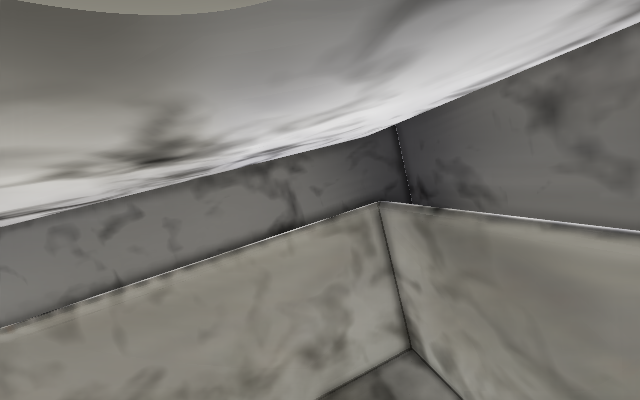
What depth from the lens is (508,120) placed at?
0.347 feet

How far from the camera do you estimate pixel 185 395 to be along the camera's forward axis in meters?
0.127

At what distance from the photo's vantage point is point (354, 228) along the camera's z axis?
150 millimetres

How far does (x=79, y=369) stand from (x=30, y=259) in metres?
0.063

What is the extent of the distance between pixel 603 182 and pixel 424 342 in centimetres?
12.2

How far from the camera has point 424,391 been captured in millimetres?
137

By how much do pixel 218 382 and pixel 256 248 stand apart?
0.077 m

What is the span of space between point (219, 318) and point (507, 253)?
0.450ft

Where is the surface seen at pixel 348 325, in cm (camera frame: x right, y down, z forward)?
(1.8, 8.1, 15.3)

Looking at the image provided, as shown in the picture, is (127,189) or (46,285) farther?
(46,285)

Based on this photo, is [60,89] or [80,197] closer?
[60,89]

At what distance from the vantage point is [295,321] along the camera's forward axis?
0.466 ft

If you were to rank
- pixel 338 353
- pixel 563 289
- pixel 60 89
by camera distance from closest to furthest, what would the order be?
pixel 60 89 → pixel 563 289 → pixel 338 353

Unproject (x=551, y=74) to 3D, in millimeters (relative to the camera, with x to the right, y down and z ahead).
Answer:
(86, -47, 88)

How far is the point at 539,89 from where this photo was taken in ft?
0.303

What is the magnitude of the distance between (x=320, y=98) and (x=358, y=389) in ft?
0.578

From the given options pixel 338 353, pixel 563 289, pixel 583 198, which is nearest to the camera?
pixel 563 289

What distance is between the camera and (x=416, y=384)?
0.142 m

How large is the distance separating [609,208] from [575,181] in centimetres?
1.3

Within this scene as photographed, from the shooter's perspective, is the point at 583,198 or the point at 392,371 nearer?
the point at 583,198

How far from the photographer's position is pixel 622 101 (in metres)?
0.074

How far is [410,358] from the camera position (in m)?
0.160

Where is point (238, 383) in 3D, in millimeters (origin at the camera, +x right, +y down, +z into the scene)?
(-47, 105, 135)
